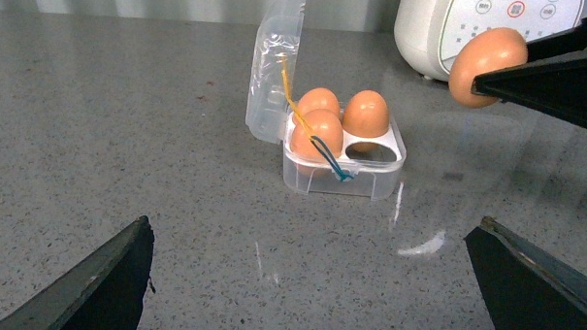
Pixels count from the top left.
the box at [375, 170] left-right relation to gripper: right
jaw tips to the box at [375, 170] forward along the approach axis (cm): 18
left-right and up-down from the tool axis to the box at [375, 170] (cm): right by 7 and down by 10
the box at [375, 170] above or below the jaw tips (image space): above
